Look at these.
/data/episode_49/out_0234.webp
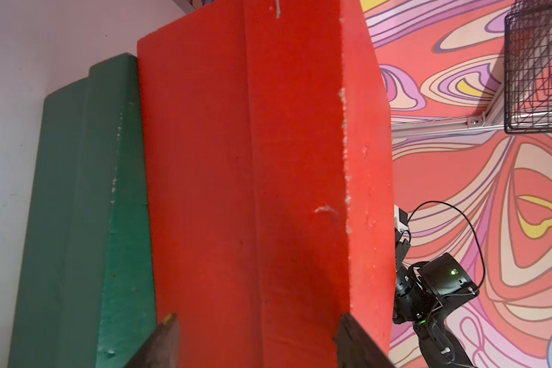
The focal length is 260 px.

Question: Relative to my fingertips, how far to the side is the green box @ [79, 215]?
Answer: I'd say 10.6 centimeters left.

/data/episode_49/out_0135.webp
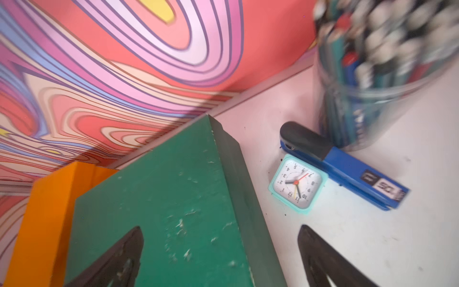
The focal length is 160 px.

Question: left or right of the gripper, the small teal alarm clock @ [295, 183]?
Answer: Right, judging by the image.

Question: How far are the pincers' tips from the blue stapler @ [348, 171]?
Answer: Around 17.6 centimeters, I'd say.

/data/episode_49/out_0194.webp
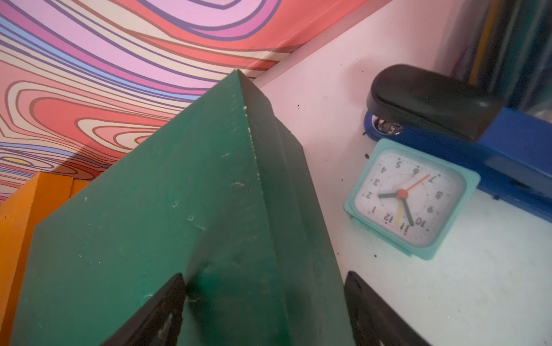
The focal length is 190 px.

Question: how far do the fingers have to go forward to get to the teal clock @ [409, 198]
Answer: Estimated 5.0 centimeters.

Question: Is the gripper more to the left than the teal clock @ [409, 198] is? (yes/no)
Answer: Yes.

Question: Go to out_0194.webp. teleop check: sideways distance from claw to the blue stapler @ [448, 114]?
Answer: Roughly 10.4 centimeters right.

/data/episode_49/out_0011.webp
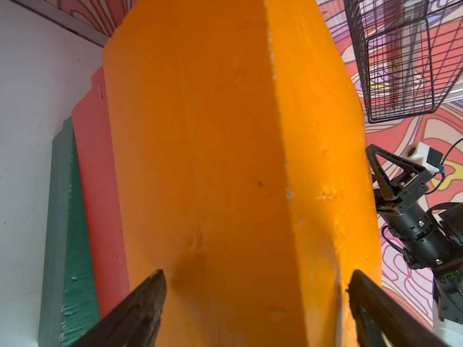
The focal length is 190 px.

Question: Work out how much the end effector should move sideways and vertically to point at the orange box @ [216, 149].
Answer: That's 1.5 centimeters left and 6.0 centimeters up.

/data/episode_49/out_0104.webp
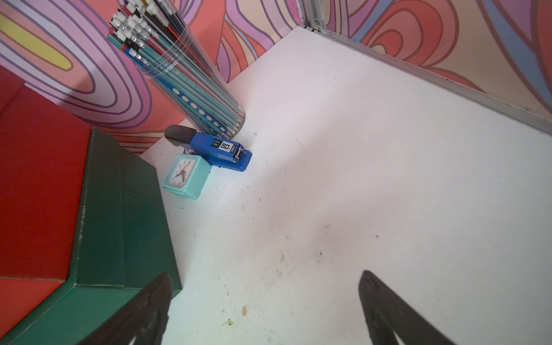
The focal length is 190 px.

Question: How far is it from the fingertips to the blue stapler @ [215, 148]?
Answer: Around 21.8 centimeters to the blue stapler @ [215, 148].

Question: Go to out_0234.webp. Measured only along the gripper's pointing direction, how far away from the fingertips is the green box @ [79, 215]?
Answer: 6.7 centimeters along the approach axis.

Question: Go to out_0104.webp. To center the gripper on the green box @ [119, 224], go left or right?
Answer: Left.

